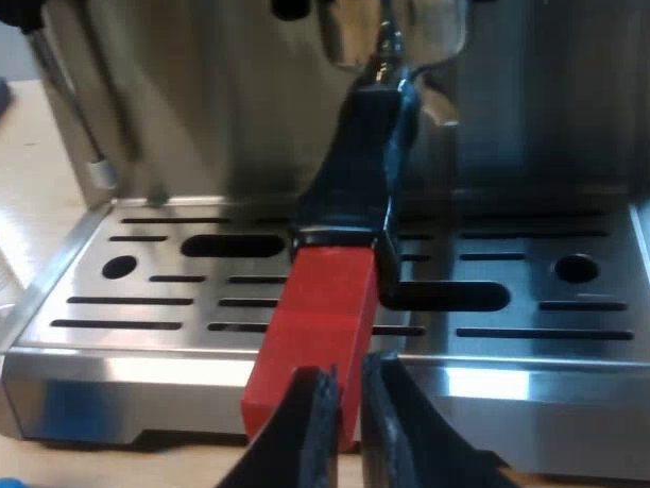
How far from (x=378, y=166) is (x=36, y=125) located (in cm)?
54.1

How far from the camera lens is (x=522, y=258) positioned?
29.8cm

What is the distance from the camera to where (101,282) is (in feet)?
1.094

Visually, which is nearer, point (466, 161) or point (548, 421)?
point (548, 421)

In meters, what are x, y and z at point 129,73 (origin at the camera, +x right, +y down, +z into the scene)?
(-0.096, -0.083, 0.325)

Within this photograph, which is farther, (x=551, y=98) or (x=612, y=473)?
(x=551, y=98)

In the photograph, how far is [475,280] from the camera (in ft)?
0.953

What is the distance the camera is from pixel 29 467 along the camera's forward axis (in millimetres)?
320

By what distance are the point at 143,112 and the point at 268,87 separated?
6.9 centimetres

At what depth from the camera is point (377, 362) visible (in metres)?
0.106

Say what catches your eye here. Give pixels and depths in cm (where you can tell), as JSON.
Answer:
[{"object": "steam wand", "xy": [80, 119], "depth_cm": 33.9}, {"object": "red block", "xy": [312, 321]}]

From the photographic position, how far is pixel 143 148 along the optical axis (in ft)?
1.138

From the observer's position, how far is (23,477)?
0.316 meters

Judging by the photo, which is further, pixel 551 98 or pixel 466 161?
pixel 466 161

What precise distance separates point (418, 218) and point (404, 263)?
34 millimetres

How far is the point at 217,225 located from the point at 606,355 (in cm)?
20.6

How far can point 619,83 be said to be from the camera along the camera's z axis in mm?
287

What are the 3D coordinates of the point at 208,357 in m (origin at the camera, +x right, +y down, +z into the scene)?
(-0.050, 0.049, 0.280)
